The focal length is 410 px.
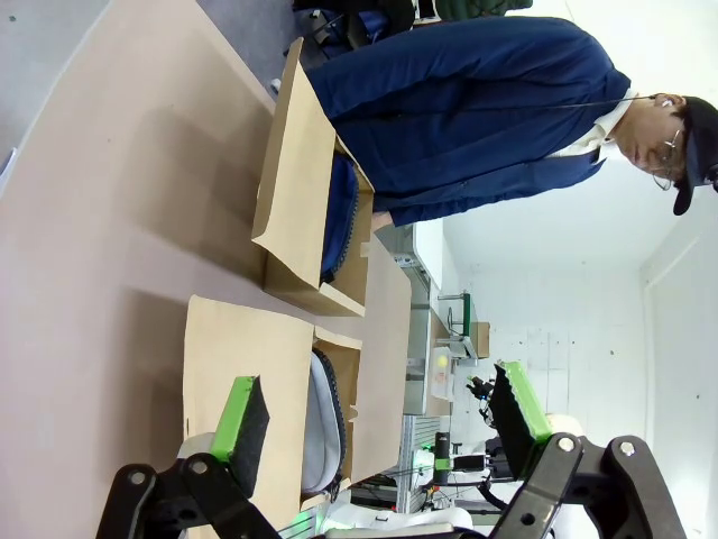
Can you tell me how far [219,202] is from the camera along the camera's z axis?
1.532 feet

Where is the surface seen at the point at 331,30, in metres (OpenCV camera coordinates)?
(-0.171, -1.528, 2.231)

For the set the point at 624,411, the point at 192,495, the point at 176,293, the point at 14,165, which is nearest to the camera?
the point at 192,495

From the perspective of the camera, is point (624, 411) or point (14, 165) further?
point (624, 411)

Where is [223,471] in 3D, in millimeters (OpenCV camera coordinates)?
(-33, 48, 88)

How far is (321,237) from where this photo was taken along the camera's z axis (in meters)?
0.532

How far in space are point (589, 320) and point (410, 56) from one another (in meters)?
3.389

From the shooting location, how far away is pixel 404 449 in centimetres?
202.0

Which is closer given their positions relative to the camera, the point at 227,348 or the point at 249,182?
the point at 227,348

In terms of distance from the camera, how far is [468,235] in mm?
3458

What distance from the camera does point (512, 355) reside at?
342.6cm

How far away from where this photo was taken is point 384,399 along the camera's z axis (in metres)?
1.049

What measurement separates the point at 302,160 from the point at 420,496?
2.216 meters

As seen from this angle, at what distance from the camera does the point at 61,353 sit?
0.875 feet

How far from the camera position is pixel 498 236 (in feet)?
11.061

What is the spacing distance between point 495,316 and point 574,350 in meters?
0.814

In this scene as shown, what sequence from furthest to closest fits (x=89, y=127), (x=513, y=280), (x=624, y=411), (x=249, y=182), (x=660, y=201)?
(x=513, y=280) > (x=624, y=411) > (x=660, y=201) > (x=249, y=182) > (x=89, y=127)

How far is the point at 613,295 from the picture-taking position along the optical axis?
10.577 ft

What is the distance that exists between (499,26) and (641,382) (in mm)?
3473

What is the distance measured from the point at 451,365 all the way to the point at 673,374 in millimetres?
1950

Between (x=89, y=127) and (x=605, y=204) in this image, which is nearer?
(x=89, y=127)

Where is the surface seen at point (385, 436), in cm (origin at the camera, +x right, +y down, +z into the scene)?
(7.3, 44.0, 105.7)

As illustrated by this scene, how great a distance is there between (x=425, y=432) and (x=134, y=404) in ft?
7.300
